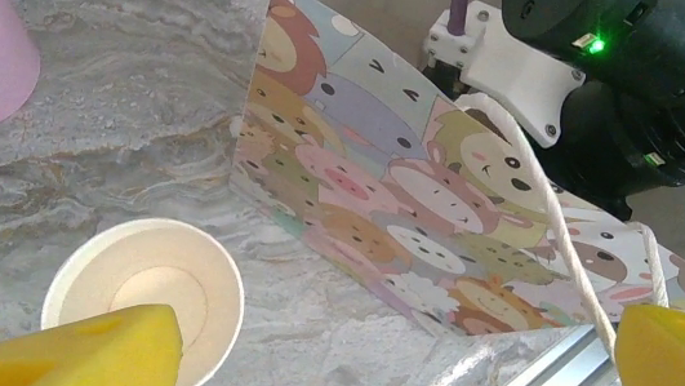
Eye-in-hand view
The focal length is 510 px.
Q1. Scanning the image from right to left, would you reach the paper cup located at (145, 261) before or after the gripper?
(a) after (b) before
A1. (a)

Q2. Stitching this image onto the left end of a panorama, would the paper cup sit nearer the stitch line than the far edge?
(a) no (b) yes
A2. (a)

